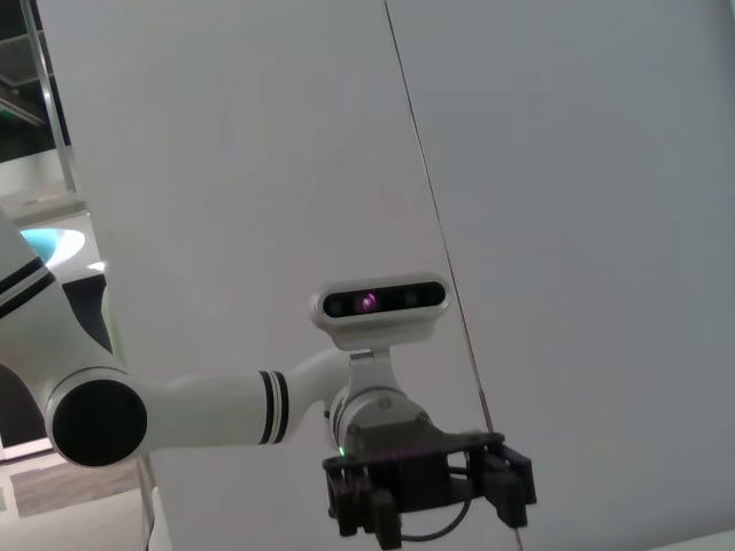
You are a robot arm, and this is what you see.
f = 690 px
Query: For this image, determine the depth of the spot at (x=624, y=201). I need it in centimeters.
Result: About 75.1 cm
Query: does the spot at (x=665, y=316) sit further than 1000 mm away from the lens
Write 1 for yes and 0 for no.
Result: 0
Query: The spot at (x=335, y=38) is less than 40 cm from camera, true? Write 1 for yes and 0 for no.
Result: 0
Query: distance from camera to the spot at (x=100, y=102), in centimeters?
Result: About 77.1 cm
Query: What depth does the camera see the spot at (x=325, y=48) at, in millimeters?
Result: About 765 mm
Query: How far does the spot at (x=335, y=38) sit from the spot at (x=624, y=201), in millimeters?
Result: About 359 mm
